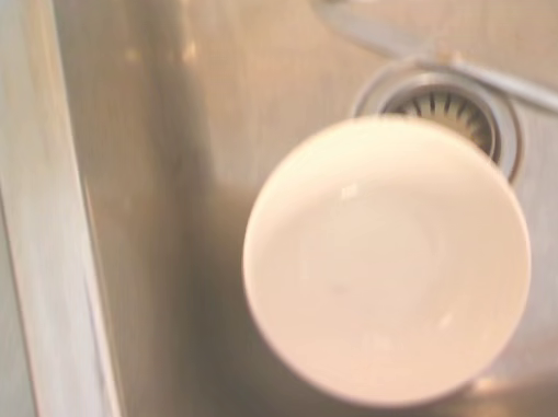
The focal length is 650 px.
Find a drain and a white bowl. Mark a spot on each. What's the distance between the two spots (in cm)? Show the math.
Drain: pixel (436, 94), depth ≈ 44.0 cm
White bowl: pixel (388, 253), depth ≈ 36.9 cm
Gap across the image ≈ 10.9 cm
Depth gap = 44.0 - 36.9 = 7.1 cm
Total distance = sqrt(gap across the image^2 + depth gap^2) = sqrt(10.9^2 + 7.1^2) = 13.0 cm
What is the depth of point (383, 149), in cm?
35.6
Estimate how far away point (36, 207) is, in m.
0.243
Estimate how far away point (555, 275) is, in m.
0.451
